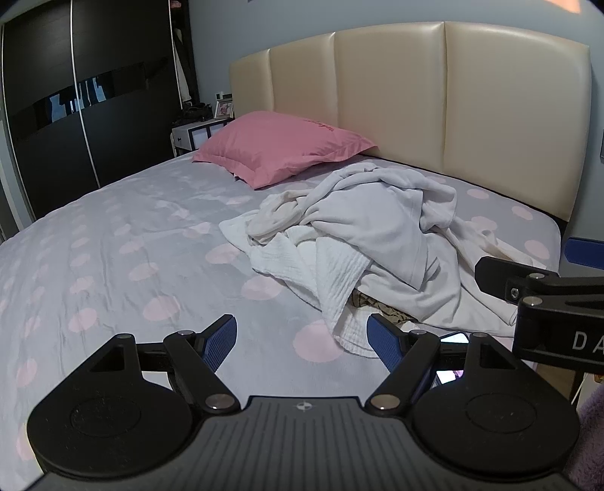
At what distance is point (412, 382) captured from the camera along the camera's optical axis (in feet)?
0.218

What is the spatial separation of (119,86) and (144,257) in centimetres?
207.9

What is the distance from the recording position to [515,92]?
0.513m

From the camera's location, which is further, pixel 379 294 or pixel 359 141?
pixel 359 141

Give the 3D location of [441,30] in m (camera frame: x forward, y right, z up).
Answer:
(0.582, 0.420, 0.677)

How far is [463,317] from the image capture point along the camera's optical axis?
1.158 feet

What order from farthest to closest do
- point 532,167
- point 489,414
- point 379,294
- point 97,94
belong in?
point 97,94 > point 532,167 > point 379,294 > point 489,414

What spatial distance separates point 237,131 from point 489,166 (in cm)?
95.8

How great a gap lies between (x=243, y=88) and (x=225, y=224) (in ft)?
4.072

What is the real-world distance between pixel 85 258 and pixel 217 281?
1.494 ft

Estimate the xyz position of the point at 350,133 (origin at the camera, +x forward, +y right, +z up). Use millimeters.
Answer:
(949, 170, 430)

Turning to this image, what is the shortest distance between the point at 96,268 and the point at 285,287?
0.493 metres

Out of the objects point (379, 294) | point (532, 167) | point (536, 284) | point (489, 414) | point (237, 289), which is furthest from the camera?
point (532, 167)

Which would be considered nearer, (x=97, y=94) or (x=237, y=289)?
(x=237, y=289)

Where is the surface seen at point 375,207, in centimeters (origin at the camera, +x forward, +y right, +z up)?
(41.6, 10.8, 6.8)

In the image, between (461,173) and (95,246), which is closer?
(95,246)

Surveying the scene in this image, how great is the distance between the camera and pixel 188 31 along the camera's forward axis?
181.6 centimetres

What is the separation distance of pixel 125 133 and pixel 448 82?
2320 millimetres

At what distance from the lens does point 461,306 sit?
1.212ft

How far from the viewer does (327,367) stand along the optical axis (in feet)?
1.055

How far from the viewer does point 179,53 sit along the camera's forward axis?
6.110 feet

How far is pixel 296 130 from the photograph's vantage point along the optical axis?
965 millimetres

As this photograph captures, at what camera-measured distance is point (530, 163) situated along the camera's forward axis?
57.3 cm
